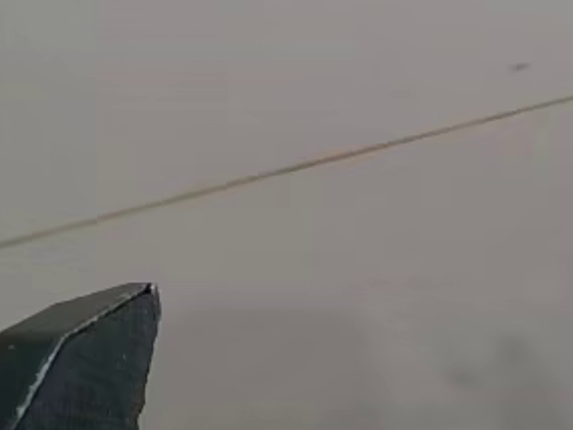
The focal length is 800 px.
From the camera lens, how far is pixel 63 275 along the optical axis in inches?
7.88

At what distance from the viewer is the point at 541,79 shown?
261mm

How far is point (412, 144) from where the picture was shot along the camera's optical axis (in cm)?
23.6

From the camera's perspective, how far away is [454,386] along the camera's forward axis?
163 mm

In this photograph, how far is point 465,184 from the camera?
8.60 inches

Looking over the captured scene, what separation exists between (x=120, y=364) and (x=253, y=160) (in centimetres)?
14.9

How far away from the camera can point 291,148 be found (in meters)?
0.239

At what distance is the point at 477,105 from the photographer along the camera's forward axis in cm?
25.1

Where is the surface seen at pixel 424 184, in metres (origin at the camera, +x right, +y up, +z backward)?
(0.039, 0.008, -0.220)

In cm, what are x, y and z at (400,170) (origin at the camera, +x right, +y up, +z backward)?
(3.3, 1.3, -22.6)

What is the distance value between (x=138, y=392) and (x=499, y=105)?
7.28 inches

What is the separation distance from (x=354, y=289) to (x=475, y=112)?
9.0 cm

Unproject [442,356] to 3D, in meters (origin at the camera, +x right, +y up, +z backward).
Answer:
(0.034, -0.031, -0.169)

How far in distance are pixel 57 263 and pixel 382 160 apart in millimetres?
93

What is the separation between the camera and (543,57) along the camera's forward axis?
0.896ft

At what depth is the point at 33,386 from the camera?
0.070 meters
